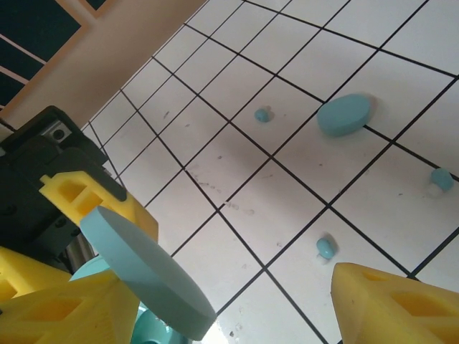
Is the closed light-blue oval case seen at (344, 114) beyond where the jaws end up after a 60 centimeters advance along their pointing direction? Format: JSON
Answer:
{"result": false}
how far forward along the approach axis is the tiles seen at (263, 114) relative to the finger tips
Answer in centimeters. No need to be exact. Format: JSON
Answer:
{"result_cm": 33}
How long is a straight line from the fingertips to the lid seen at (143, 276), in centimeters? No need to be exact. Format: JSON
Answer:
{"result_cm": 3}
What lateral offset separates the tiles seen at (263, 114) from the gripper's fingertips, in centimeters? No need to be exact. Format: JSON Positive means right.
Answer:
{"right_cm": 4}
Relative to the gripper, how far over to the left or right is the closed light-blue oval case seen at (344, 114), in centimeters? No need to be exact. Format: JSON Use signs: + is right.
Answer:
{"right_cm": 13}
